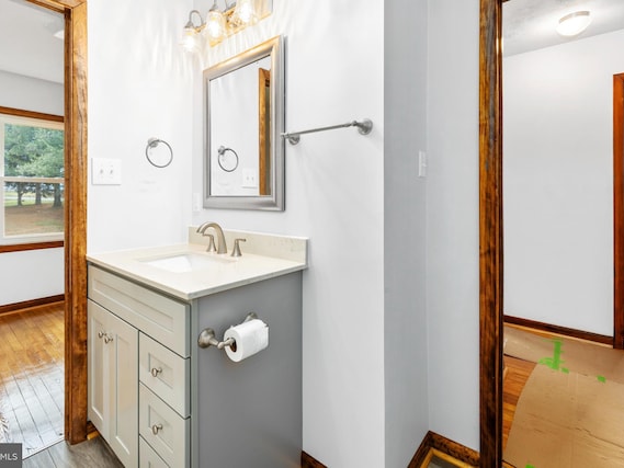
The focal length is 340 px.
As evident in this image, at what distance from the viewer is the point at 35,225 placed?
3.42m

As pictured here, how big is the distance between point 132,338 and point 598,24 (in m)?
3.40

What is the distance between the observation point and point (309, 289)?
4.55 feet

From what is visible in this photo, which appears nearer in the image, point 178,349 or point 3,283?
point 178,349

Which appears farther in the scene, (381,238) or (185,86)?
(185,86)

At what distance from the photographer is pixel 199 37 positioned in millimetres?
1873

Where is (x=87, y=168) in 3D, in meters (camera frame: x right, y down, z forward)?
(-1.05, -0.31, 1.52)

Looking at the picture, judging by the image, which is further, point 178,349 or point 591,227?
point 591,227

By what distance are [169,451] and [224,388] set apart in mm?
269

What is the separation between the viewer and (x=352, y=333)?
4.14 ft

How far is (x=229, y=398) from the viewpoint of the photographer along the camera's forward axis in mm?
1103

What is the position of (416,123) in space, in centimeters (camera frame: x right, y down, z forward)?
(43, -46, 142)

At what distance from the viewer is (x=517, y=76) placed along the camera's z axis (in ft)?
8.29

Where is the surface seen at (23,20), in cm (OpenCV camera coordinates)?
(-202, -150, 226)

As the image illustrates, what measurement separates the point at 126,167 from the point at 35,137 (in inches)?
103

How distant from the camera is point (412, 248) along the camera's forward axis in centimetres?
141

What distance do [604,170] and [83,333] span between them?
3.49 meters

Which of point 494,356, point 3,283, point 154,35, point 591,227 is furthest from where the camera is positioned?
point 3,283

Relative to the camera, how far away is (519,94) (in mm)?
2543

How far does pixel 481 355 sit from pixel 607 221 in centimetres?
196

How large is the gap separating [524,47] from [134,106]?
101 inches

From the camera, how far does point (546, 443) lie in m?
1.57

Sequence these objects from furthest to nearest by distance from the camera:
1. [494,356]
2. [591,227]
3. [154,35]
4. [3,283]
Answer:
[3,283]
[591,227]
[154,35]
[494,356]
